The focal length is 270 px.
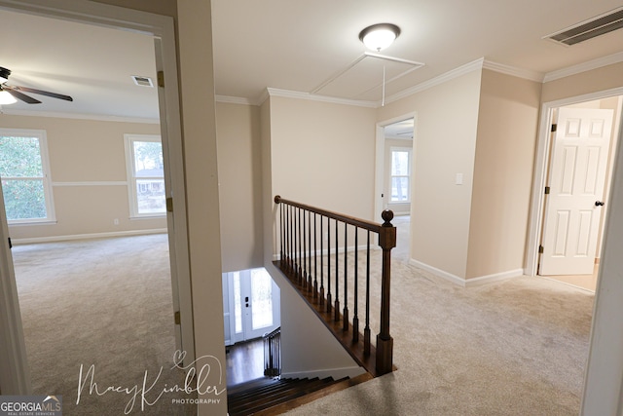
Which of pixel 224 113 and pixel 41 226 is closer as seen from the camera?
pixel 224 113

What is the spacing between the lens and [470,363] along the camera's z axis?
1746 mm

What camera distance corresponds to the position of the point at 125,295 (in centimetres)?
282

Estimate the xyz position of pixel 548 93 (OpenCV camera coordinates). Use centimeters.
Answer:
(263, -127, 297)

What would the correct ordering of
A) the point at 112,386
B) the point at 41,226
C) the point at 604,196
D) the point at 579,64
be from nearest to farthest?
the point at 112,386
the point at 579,64
the point at 604,196
the point at 41,226

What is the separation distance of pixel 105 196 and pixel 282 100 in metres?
4.26

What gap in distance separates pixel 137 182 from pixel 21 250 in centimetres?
204

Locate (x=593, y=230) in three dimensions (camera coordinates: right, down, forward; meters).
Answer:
(3.39, 0.27, 3.22)

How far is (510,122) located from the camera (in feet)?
9.47

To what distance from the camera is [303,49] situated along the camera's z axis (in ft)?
8.01

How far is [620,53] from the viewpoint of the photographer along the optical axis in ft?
7.89

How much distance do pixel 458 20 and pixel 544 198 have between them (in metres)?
2.35

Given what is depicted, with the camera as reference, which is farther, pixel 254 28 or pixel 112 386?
pixel 254 28

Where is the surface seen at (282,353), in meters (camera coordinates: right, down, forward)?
(-0.43, 2.15, 3.98)

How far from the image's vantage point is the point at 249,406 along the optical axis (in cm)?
220

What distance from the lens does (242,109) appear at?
3938 mm

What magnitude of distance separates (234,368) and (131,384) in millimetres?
4217

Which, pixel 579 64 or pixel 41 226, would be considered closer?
pixel 579 64

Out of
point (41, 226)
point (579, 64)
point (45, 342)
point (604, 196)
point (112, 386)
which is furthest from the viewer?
point (41, 226)

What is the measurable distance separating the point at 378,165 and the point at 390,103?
0.90 metres

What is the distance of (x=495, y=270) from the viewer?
3049 mm

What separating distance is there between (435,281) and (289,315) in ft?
5.95

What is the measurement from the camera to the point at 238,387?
4.68 metres
